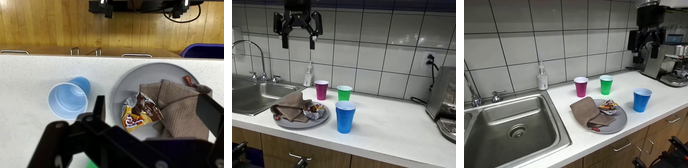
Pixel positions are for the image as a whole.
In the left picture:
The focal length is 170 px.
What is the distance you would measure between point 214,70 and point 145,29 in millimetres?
872

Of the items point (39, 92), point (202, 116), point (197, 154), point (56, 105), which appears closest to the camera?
point (197, 154)

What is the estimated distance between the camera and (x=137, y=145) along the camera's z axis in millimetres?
81

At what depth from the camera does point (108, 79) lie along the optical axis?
0.490 m

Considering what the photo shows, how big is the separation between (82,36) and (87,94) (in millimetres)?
966

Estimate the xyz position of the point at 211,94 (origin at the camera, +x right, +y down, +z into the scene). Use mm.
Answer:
(255, 26, 427)

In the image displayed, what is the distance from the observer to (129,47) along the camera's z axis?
1295 mm

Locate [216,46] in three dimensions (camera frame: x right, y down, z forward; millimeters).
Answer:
(496, -179, 787)

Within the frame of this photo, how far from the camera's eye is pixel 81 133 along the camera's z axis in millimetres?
108

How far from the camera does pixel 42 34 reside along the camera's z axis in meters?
1.330

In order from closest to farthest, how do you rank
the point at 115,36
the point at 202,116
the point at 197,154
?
the point at 197,154 → the point at 202,116 → the point at 115,36

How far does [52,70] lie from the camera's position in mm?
498

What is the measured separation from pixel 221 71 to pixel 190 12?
2.997 feet

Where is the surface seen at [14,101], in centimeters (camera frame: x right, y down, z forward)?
(-29.8, 5.5, 53.7)

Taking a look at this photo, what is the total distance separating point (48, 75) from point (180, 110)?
1.250 feet

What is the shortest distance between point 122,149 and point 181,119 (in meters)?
0.391

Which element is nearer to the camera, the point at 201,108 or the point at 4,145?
the point at 201,108

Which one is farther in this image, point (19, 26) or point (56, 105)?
point (19, 26)

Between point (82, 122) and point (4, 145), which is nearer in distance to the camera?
point (82, 122)

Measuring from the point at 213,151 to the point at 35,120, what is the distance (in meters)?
0.562

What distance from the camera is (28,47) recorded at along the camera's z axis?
125.6cm

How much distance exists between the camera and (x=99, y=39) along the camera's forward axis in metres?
1.300

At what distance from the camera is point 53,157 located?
0.082 meters
